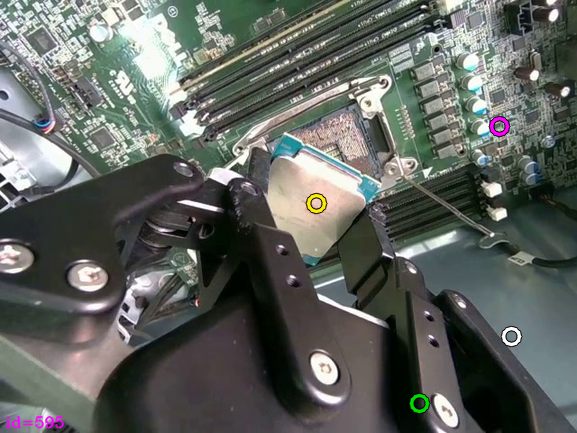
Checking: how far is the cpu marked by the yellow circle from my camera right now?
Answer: ~5.9 in
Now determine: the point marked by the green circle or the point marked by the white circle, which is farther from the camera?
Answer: the point marked by the white circle
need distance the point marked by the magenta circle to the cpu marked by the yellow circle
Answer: ~5.7 in
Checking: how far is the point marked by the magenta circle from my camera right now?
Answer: ~8.5 in
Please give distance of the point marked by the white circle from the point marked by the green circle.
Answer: ~5.9 in
